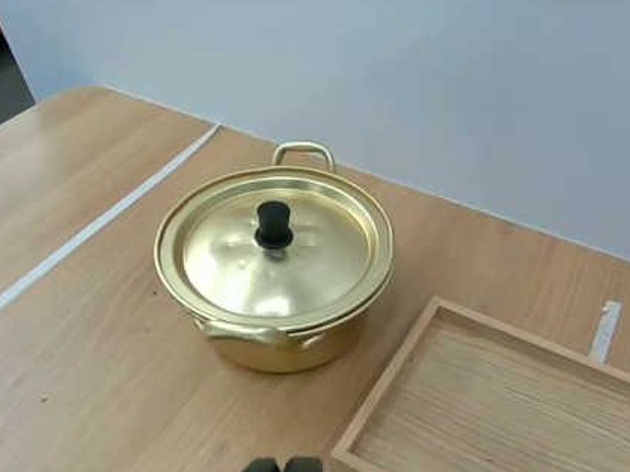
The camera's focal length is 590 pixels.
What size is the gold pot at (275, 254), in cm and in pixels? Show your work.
True span ≈ 17.0 cm
Edge pixels: (218, 178), (352, 345)
Span in the image = √((352 - 218)² + (345 - 178)²) = 214 px
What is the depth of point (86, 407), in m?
0.412
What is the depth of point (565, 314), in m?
0.477
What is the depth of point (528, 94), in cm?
46.3
